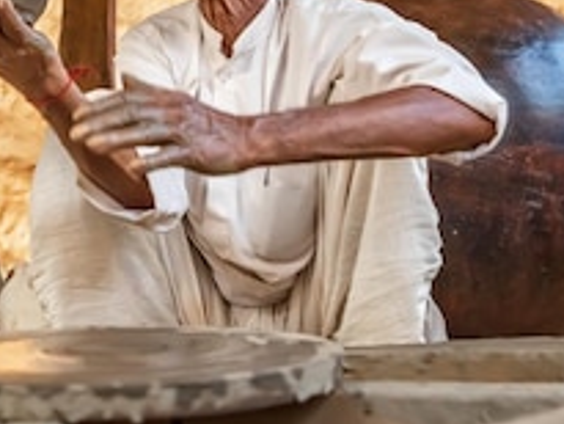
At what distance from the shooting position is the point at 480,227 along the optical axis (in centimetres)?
287

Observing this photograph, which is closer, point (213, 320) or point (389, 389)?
point (389, 389)

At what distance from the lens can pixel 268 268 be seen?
81.0 inches

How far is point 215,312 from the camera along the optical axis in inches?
83.6

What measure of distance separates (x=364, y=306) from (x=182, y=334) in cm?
66

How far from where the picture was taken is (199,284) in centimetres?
210

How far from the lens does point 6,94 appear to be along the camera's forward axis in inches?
359

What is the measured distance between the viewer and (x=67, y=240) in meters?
2.00

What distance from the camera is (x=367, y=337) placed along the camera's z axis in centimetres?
193

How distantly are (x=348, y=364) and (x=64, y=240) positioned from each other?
78 centimetres

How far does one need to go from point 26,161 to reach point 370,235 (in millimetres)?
7529

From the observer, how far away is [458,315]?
2938 millimetres

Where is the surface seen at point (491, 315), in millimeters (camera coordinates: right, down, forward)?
(560, 277, 2952)

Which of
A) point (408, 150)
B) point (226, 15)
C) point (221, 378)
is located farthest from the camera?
point (226, 15)

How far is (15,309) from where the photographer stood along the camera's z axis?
250cm

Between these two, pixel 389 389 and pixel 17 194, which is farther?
pixel 17 194

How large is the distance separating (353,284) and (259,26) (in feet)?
2.01

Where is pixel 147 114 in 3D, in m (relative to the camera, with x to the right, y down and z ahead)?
(-0.21, -0.16, 1.58)

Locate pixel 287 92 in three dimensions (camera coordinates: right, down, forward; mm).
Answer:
(8, -254, 2140)

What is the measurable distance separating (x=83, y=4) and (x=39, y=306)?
10.0 feet

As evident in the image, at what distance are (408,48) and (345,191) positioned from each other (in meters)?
0.30

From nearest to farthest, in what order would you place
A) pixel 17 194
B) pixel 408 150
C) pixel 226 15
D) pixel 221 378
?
1. pixel 221 378
2. pixel 408 150
3. pixel 226 15
4. pixel 17 194
